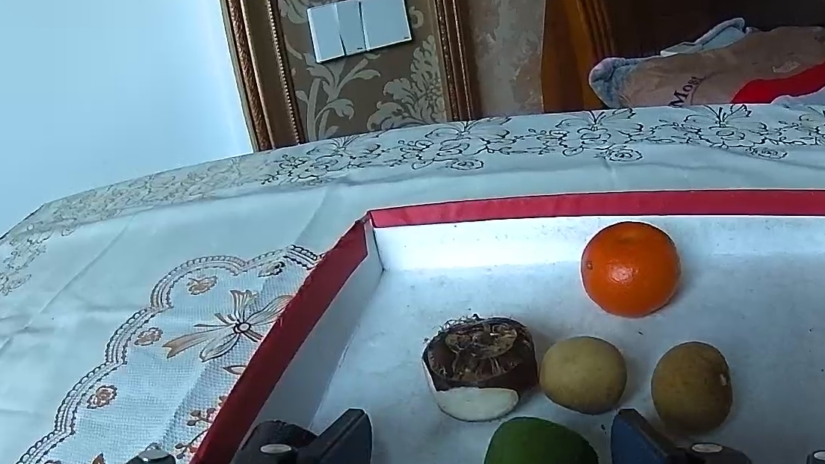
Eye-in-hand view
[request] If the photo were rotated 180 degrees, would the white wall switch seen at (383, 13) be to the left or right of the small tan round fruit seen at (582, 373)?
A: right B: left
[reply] A
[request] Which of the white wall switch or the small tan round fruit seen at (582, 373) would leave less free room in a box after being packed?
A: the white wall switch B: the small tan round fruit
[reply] A
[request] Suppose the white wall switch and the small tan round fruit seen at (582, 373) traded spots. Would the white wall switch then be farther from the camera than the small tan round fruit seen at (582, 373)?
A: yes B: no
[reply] B
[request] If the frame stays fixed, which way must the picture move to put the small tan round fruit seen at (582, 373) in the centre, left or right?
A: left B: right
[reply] A
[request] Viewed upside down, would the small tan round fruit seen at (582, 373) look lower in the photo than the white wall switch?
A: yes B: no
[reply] B
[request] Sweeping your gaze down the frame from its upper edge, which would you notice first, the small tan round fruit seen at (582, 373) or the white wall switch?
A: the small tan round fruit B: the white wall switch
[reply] B
